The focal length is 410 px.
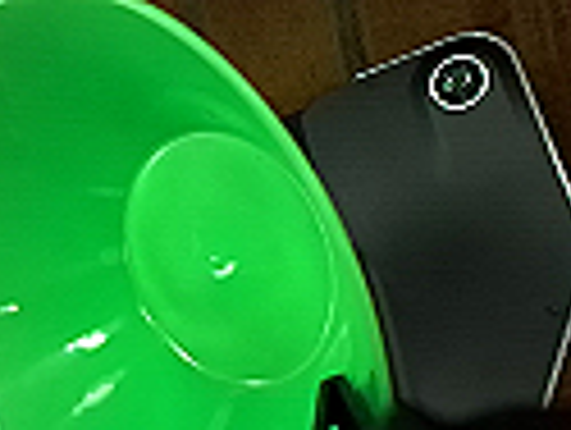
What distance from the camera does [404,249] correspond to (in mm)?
432

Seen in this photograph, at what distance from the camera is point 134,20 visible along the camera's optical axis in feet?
0.37

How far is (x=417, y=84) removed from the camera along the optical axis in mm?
431

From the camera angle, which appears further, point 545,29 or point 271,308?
point 545,29

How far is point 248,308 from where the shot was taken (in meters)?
0.17

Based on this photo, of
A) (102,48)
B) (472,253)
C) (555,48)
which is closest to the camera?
(102,48)

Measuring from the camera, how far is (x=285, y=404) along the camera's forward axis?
159 millimetres

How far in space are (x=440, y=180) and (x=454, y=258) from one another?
7.9cm

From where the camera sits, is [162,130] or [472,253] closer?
[162,130]

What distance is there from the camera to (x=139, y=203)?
0.18m

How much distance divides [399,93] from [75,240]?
1.195ft

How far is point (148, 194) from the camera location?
0.18 metres

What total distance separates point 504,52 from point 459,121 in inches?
3.03

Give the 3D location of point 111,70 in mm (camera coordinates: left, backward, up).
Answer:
(58, -139, 48)

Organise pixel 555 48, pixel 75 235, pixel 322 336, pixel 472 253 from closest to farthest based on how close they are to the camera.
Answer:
pixel 322 336, pixel 75 235, pixel 472 253, pixel 555 48

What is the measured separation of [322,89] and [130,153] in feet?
2.11

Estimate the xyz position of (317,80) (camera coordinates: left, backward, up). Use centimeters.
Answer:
(-6.0, -76.9, 25.2)

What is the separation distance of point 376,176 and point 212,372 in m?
0.32

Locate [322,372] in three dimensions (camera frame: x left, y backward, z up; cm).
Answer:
(-1.4, -15.3, -5.9)

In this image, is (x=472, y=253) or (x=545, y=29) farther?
(x=545, y=29)

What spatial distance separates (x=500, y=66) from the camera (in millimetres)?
401

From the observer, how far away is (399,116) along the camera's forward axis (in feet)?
1.44
